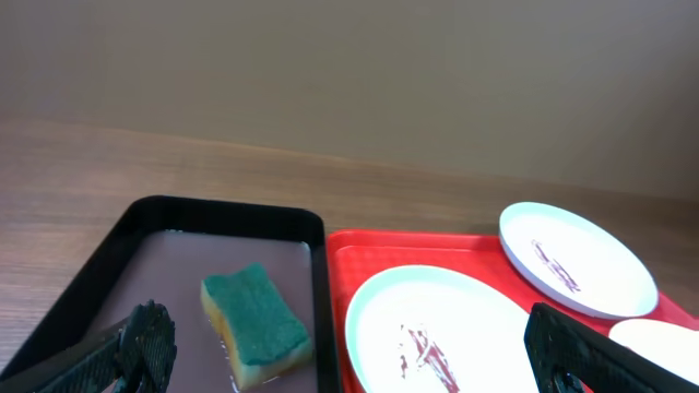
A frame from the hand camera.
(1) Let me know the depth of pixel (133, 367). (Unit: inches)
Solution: 3.1 in
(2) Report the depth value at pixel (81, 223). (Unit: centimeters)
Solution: 35.1 cm
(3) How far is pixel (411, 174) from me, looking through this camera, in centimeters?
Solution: 61.2 cm
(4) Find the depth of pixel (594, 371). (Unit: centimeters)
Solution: 6.9 cm
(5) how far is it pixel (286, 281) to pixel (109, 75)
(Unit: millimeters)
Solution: 414 mm
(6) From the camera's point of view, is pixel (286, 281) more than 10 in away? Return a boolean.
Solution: True
